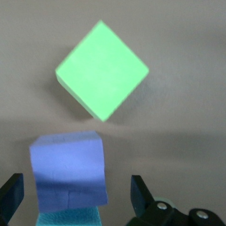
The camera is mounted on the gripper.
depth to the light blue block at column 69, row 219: 6 in.
